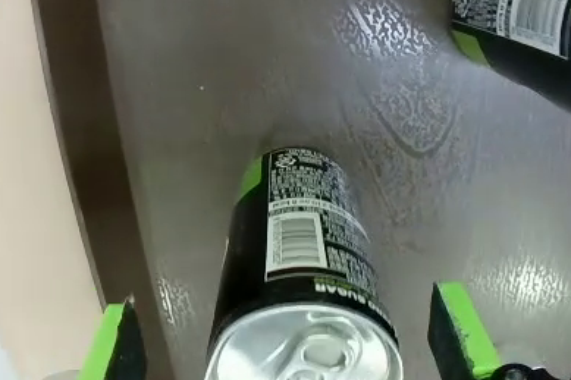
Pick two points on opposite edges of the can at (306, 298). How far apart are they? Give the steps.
Physical span ≈ 4.4 cm
Edges: (220, 287), (384, 308)
Span in pixels = √((384 − 220)² + (308 − 287)²) = 165 px
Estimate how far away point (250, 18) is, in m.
0.215
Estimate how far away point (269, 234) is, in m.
0.157
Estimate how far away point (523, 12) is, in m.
0.135
